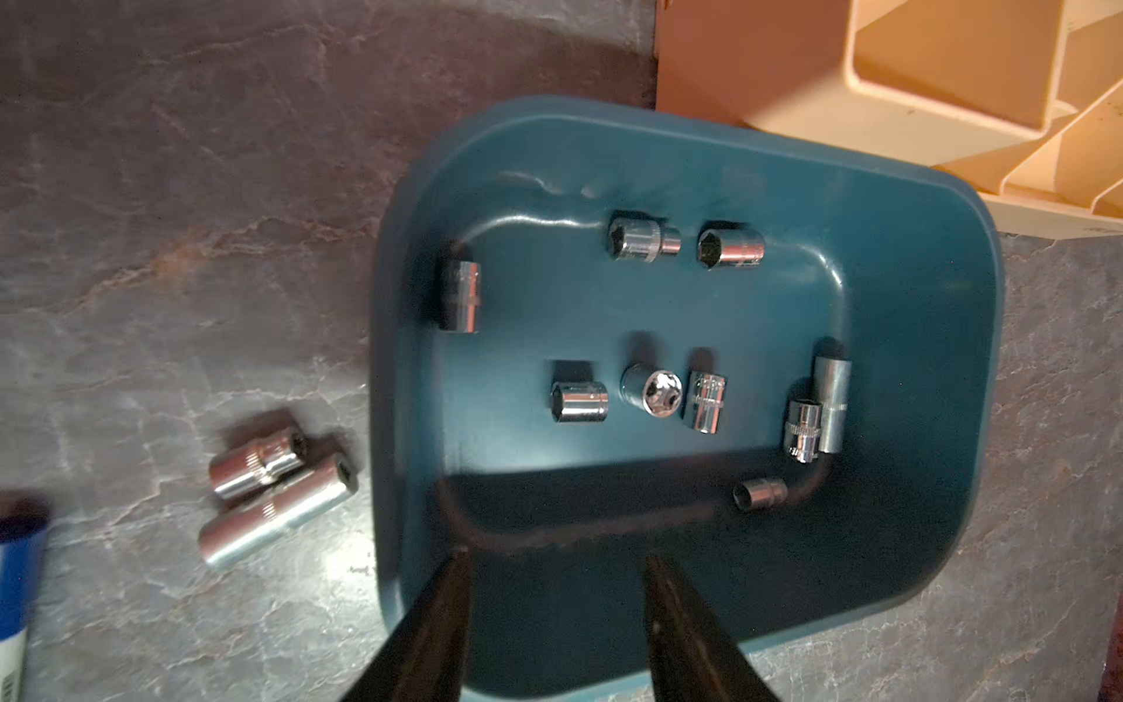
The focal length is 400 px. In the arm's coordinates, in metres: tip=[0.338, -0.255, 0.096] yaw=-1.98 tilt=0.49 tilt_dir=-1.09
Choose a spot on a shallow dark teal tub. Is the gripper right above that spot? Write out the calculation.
Shallow dark teal tub: at (912, 202)
Where the gripper would land: (497, 454)
Offset right in the picture ~ 0.158 m
Offset up in the picture ~ 0.098 m
Picture right, in the arm's axes = (cos(yaw), sin(yaw)) = (cos(-1.98), sin(-1.98)) = (-0.398, -0.917)
Picture up, in the arm's axes = (-sin(yaw), cos(yaw)) = (0.917, -0.398)
Move = offset right * picture right + offset up * picture up = 0.158 * (-0.398, -0.917) + 0.098 * (0.917, -0.398) = (0.027, -0.184) m
New position = tip + move = (0.338, -0.255) + (0.027, -0.184) = (0.365, -0.439) m
Distance to move = sqrt(0.027**2 + (-0.184)**2) = 0.186 m
Lined up (within 0.02 m)? 0.186 >= 0.02, so no
